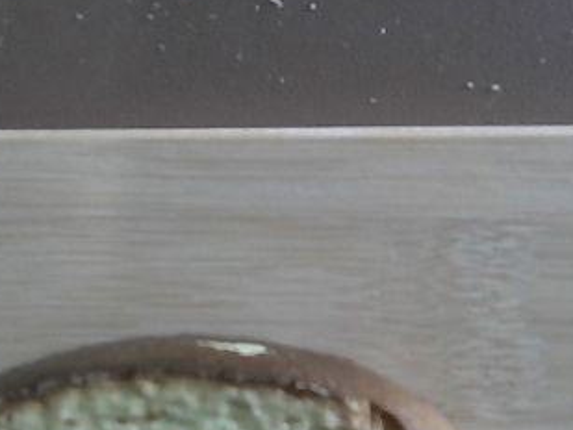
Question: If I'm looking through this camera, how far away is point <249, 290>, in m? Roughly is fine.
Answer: 0.16 meters

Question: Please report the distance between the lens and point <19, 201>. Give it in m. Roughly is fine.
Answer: 0.17 meters

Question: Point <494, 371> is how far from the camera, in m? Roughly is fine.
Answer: 0.16 meters

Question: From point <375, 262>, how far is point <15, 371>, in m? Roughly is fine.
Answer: 0.07 meters

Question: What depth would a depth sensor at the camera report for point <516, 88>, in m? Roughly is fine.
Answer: 0.17 meters

